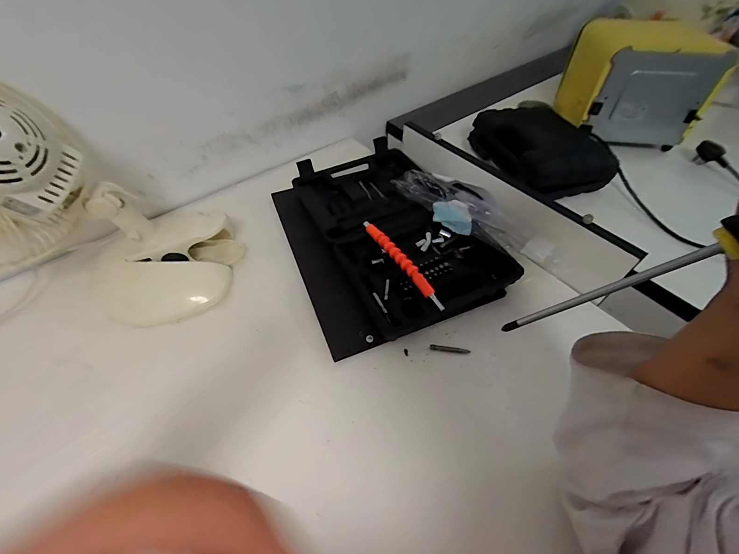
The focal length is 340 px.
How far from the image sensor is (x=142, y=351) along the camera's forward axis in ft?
1.34

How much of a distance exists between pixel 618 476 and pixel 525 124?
0.53m

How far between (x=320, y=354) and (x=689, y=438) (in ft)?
1.07

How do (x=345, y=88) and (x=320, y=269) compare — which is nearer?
(x=320, y=269)

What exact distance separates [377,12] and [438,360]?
638 millimetres

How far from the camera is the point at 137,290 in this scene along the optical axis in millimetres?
435

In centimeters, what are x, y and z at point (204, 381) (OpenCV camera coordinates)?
(-19.2, 12.1, 39.1)

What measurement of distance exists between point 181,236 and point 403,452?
0.38 metres

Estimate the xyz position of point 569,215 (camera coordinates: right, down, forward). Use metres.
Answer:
(0.255, -0.079, 0.438)

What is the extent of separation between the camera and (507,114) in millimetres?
622

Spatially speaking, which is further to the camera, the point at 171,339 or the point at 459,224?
the point at 459,224

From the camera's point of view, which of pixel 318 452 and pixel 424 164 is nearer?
pixel 318 452

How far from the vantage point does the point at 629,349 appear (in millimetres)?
273

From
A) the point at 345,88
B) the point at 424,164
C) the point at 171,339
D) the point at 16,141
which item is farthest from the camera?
the point at 345,88

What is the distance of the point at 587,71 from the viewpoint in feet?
2.09

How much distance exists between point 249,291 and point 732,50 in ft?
2.69

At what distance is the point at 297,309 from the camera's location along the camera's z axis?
1.475ft

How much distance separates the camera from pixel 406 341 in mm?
426

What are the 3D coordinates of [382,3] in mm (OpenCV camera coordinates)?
(22, -506, 616)

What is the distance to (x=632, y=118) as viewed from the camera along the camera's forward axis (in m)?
0.61

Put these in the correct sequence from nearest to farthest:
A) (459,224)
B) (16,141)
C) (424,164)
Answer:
1. (16,141)
2. (459,224)
3. (424,164)

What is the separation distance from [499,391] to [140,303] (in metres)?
0.46

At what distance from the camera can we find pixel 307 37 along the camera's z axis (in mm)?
652
